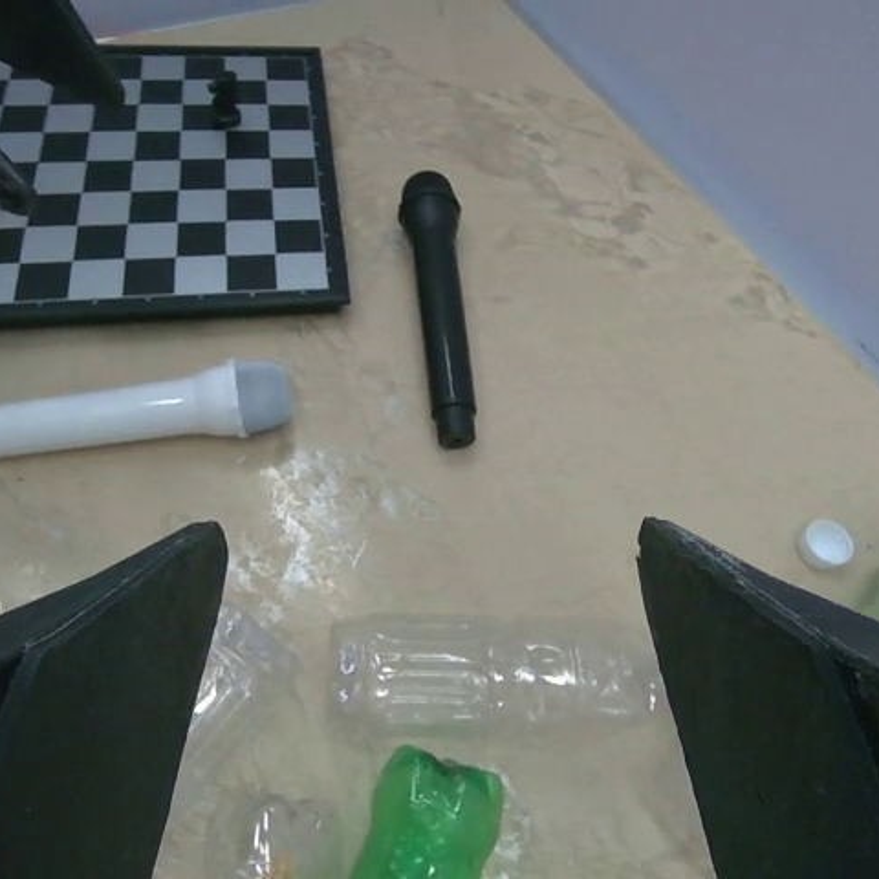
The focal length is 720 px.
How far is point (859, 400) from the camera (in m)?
0.546
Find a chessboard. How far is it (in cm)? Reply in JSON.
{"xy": [167, 215], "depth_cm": 53.7}
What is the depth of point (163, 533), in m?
0.433
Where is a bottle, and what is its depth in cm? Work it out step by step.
Pixel: (411, 672)
Edges: (497, 619), (497, 726)
Apparent size = 726 - 619 = 107 px
True size ≈ 5.9 cm
Distance from the camera = focal length · true size / apparent size = 720 · 5.9 / 107 = 39.7 cm
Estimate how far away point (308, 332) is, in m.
0.522
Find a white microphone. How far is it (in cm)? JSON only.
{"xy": [240, 398], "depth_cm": 43.5}
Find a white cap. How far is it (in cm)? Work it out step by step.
Pixel: (826, 541)
Edges: (797, 545), (854, 545)
Apparent size = 854 - 797 = 57 px
True size ≈ 3.6 cm
Distance from the camera = focal length · true size / apparent size = 720 · 3.6 / 57 = 45.5 cm
